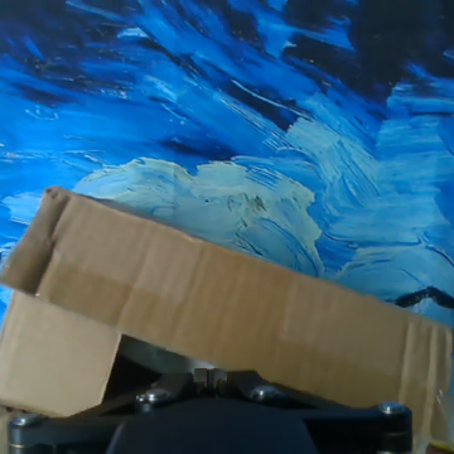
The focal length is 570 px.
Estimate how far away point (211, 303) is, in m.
0.261
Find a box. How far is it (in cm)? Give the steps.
Location: (111, 276)
Endpoints: (15, 296), (450, 354)
Apparent size = √((450 − 15)² + (354 − 296)²) = 439 px
Real size ≈ 20.7 cm
Distance from the camera = focal length × real size ÷ apparent size = 570 × 20.7 ÷ 439 = 26.9 cm
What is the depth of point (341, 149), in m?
0.414
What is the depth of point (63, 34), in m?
0.417
